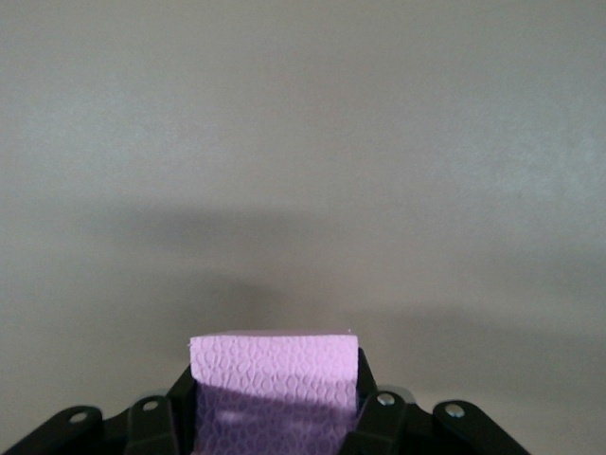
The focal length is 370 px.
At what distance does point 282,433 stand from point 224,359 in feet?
0.102

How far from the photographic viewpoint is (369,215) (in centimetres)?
27.5

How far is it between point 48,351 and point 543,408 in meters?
0.418

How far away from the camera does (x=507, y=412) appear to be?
27.6cm

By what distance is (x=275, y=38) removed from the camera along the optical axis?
0.892 feet

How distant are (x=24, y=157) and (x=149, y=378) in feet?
0.723

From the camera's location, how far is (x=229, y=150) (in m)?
0.286

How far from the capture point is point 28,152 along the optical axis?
0.313m

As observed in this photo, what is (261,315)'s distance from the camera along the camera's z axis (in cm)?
29.7

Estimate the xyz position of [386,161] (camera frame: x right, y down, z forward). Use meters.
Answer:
(0.060, -0.049, 0.269)

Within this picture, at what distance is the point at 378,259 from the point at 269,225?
88mm

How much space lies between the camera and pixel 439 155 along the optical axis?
0.864ft

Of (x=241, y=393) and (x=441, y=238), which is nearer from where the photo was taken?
(x=241, y=393)

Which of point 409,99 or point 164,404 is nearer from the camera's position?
point 164,404

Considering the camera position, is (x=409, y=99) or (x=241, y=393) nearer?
(x=241, y=393)

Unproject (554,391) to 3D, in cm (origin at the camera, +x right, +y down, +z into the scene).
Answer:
(18.5, 12.0, 26.9)

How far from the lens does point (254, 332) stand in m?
0.140

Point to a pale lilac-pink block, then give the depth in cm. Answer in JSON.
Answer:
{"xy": [276, 366], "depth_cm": 12.5}
